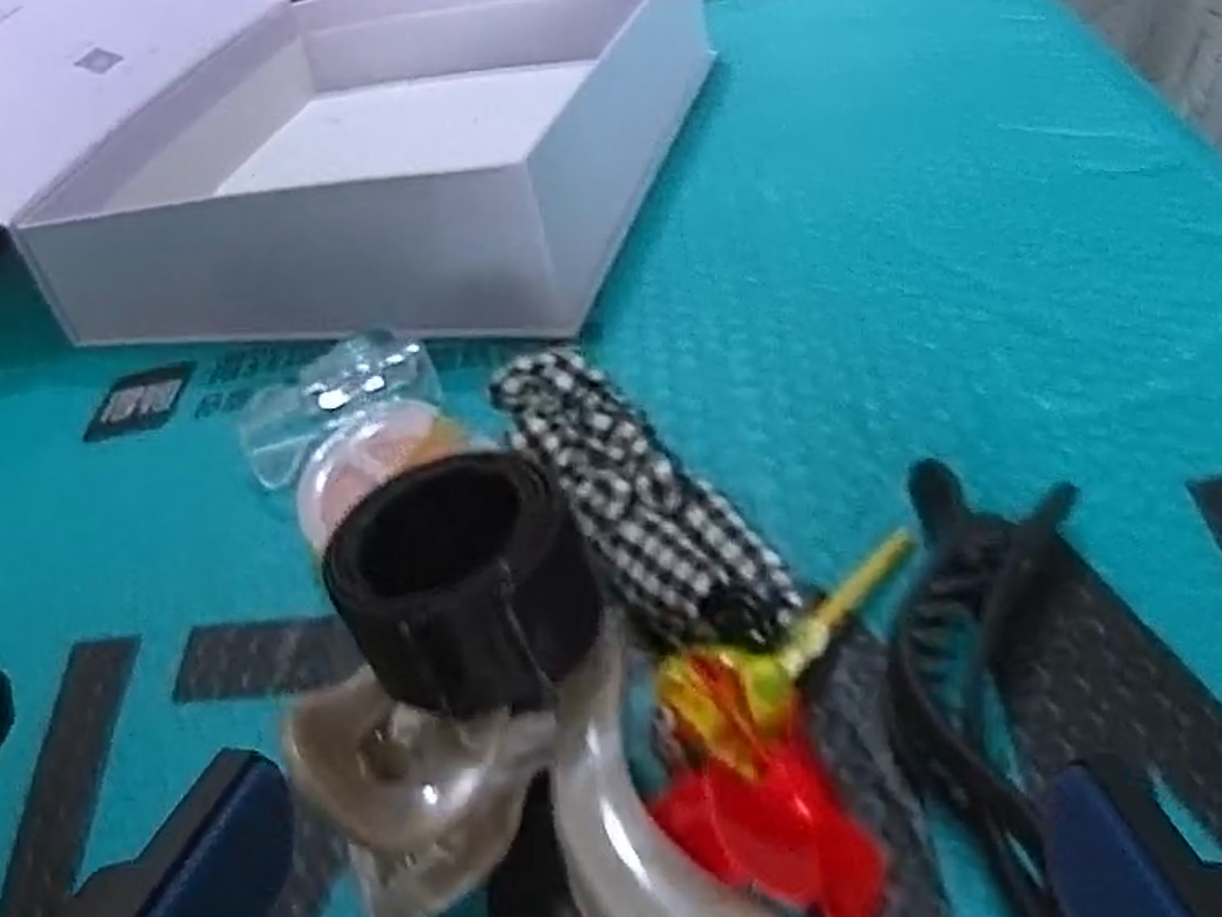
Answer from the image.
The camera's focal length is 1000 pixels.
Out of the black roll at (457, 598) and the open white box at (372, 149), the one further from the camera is the open white box.
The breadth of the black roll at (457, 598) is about 0.040 m.
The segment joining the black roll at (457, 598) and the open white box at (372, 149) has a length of 0.334 m.
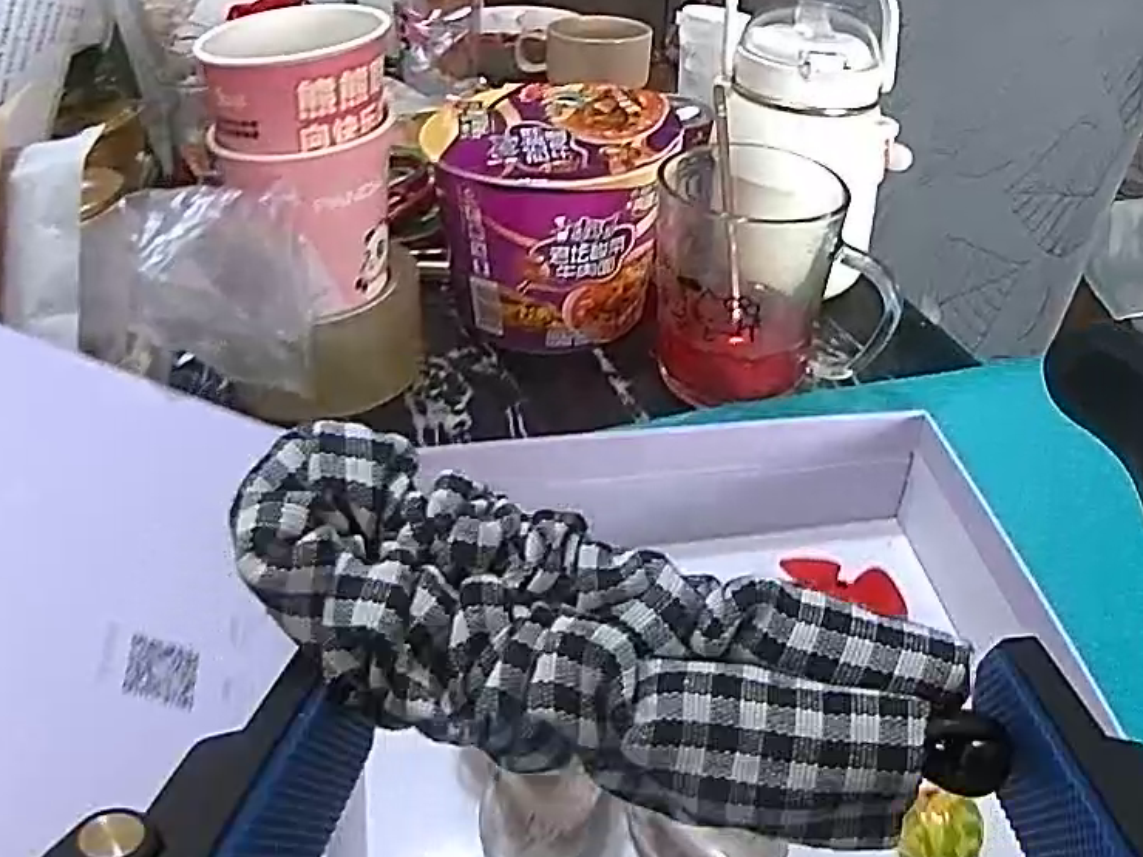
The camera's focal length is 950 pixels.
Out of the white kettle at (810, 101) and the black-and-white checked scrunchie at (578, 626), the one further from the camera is the white kettle.
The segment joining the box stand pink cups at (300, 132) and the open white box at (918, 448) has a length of 0.278 m.
